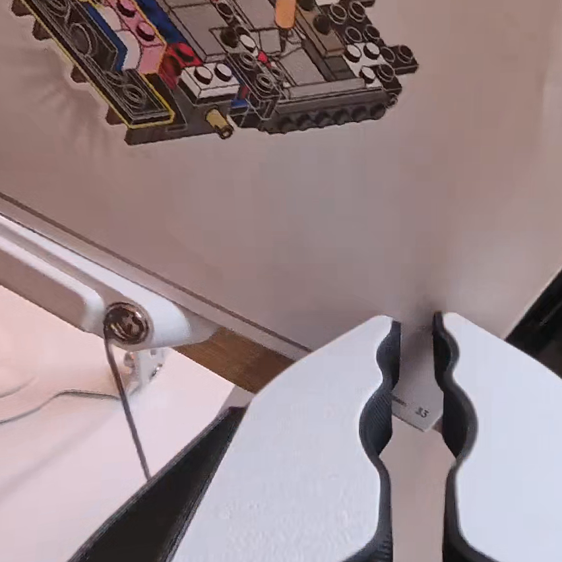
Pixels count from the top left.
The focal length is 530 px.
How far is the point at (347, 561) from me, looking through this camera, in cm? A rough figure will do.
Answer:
About 6 centimetres from the camera.
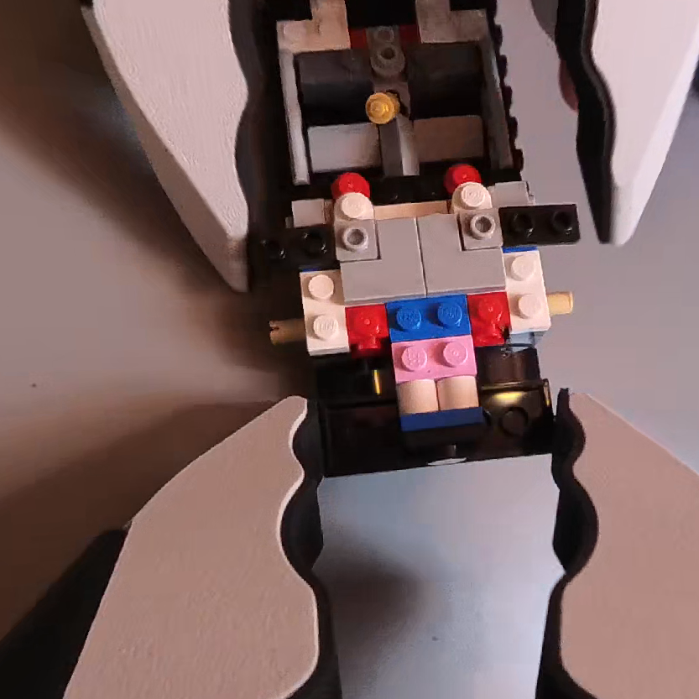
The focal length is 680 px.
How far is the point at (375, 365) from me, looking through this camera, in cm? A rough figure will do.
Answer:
About 14 centimetres from the camera.
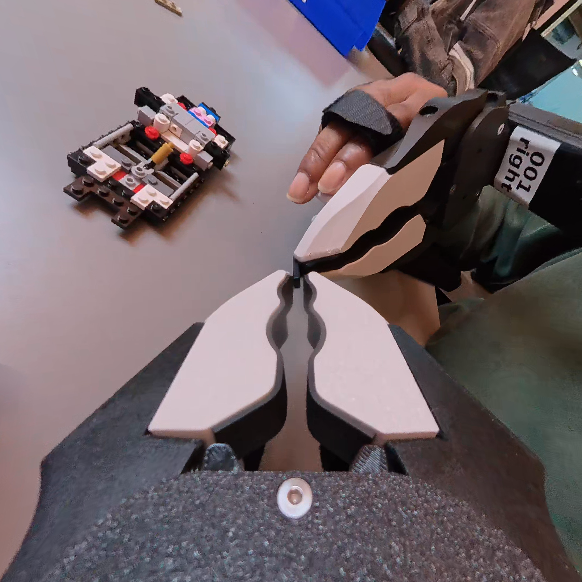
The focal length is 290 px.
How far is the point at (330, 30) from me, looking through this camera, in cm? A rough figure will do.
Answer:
About 55 centimetres from the camera.
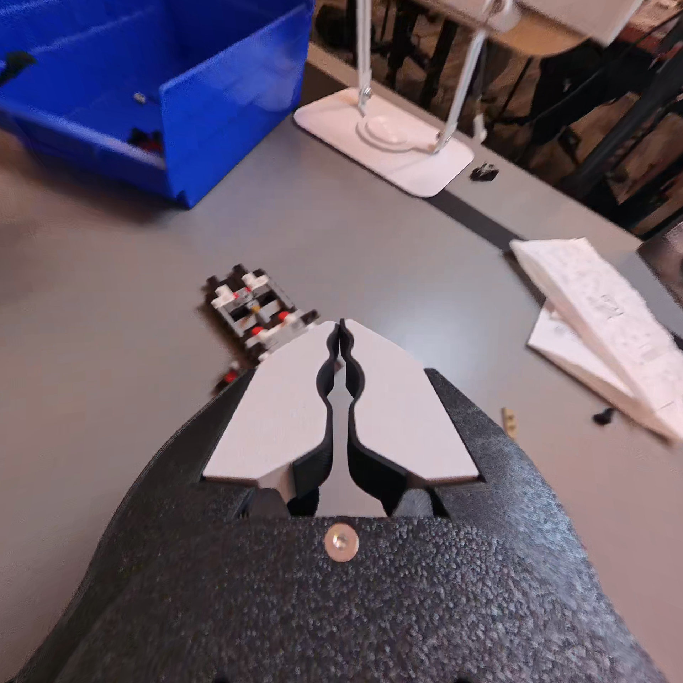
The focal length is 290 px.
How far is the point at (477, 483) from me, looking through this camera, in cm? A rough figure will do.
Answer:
About 6 centimetres from the camera.
